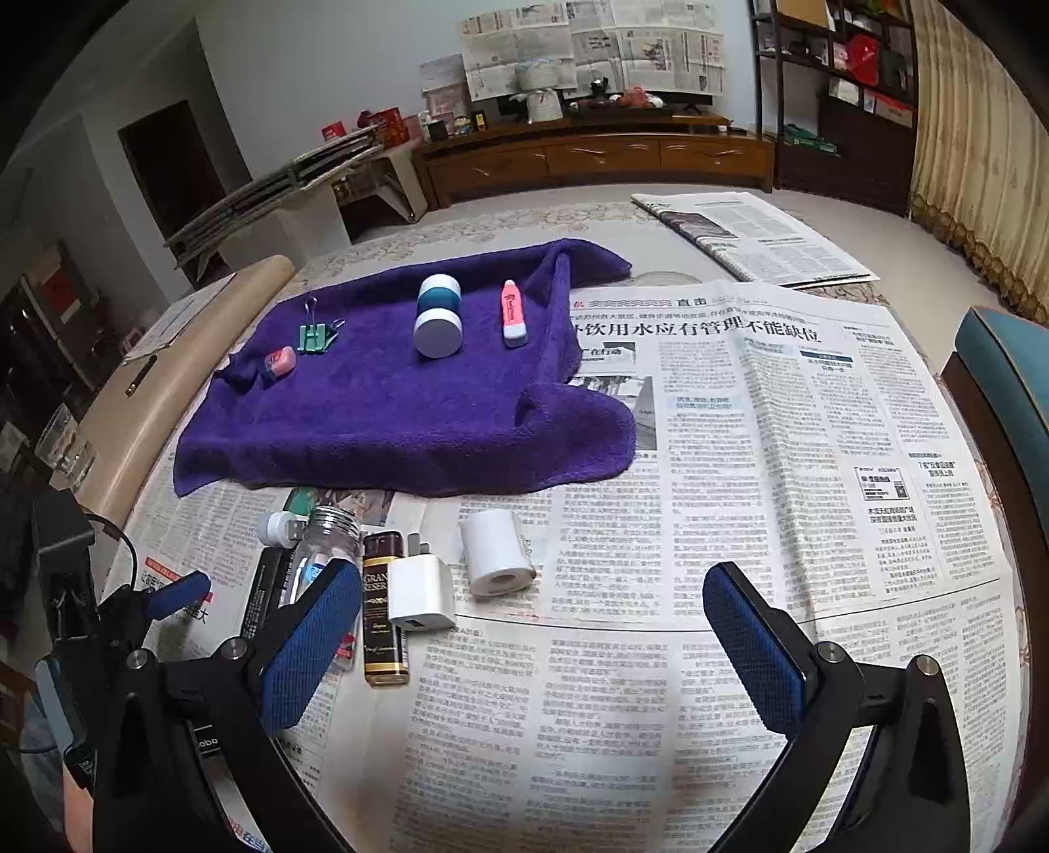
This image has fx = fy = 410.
1. What's the 3D distance the white roll seen at [497, 563] to the purple towel seen at [384, 418]? Answer in centimetres.
14.9
2. I'd like the real length of the white roll seen at [497, 563], please. Answer in centimetres.
3.8
3. Which of the pink highlighter seen at [515, 332] and the white roll seen at [497, 563] is the camera farther from?
pink highlighter
4. What's the depth of the purple towel in this frame? Answer in centimetres.
26.5
